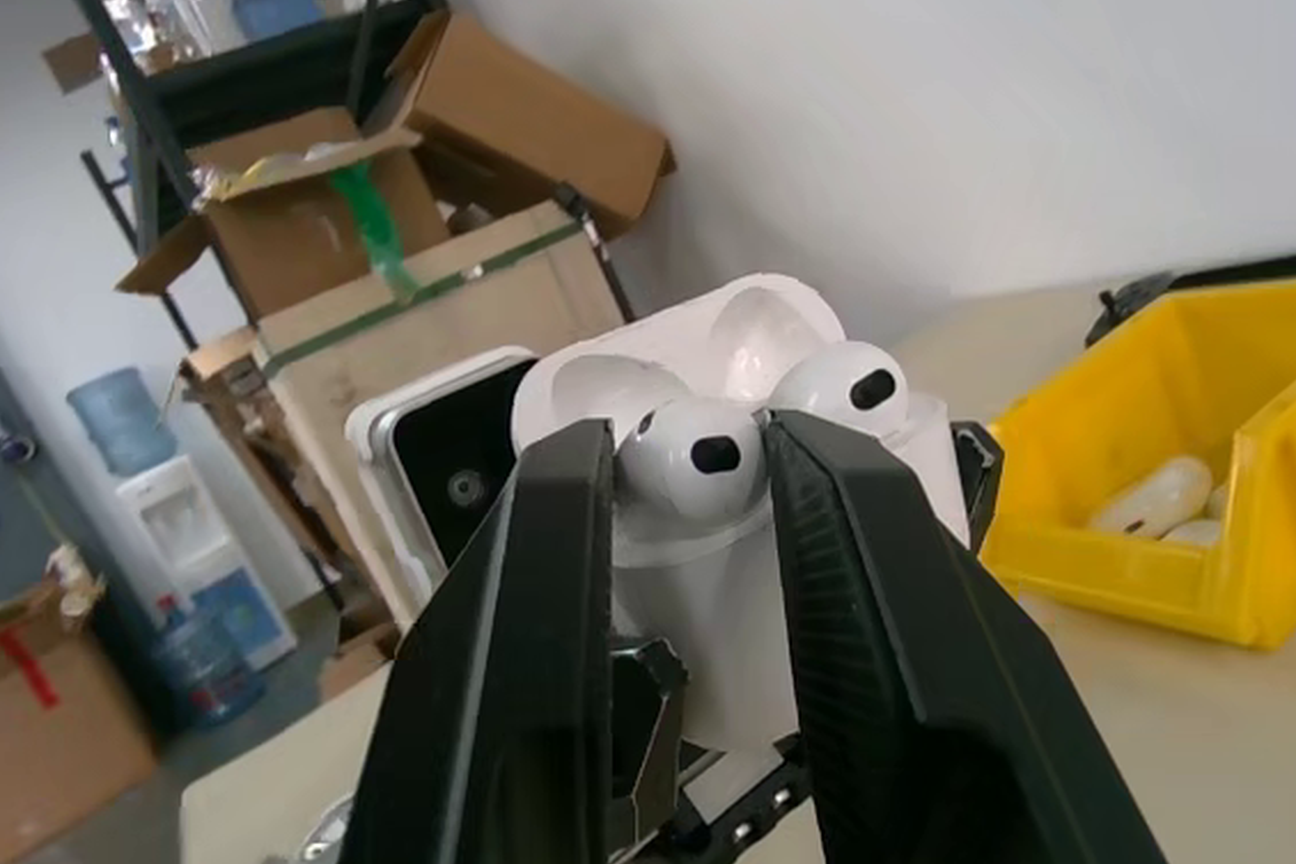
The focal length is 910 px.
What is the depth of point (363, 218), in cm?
101.8
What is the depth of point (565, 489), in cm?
7.8
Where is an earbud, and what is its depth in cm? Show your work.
Location: (689, 459)
Opposite edges: (691, 397), (691, 521)
Apparent size = 521 - 397 = 124 px
Actual size ≈ 1.4 cm
Depth = focal length × actual size / apparent size = 910 × 1.4 / 124 = 10.3 cm
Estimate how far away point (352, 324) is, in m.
1.006
